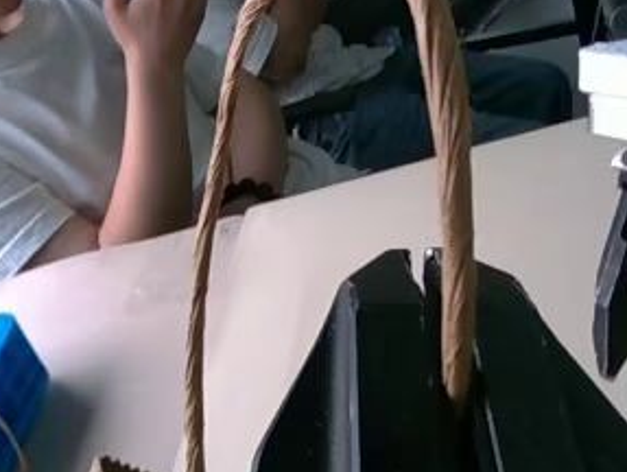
[INFO] the spot at <265, 451> range from camera: 67 mm.
[INFO] the spot at <27, 40> → the spot at <459, 278> length: 885 mm.
[INFO] depth to the spot at <459, 278>: 72 mm.
[INFO] farther item, the spot at <27, 40> vs the spot at <42, 289>: The spot at <27, 40>.
[INFO] sensor-to-spot at <138, 440> distance: 497 mm.
[INFO] measured depth of the spot at <36, 191>: 854 mm.
[INFO] the spot at <90, 258> camera range: 753 mm.
